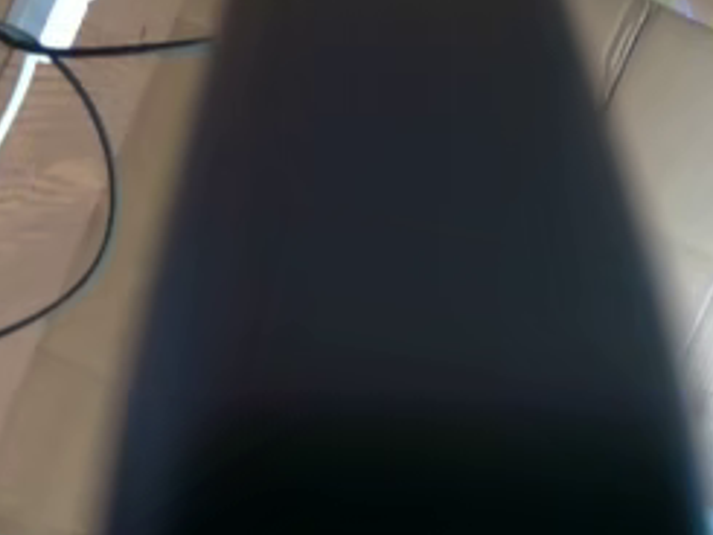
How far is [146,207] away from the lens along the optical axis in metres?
1.009

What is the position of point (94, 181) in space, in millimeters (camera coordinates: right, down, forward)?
(-255, -84, 907)

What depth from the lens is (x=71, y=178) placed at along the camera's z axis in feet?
2.663

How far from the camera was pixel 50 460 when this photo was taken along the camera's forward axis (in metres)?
1.048

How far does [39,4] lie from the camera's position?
509mm

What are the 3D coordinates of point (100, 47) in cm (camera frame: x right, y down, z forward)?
(-20.0, -17.1, 71.5)

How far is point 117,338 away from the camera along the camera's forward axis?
1023mm

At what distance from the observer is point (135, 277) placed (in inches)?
40.13

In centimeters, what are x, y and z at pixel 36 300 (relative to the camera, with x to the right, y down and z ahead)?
(-29.8, 3.0, 87.5)

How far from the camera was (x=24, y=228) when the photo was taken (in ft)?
2.414

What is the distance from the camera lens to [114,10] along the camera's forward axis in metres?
0.715

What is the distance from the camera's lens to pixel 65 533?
106.2 cm
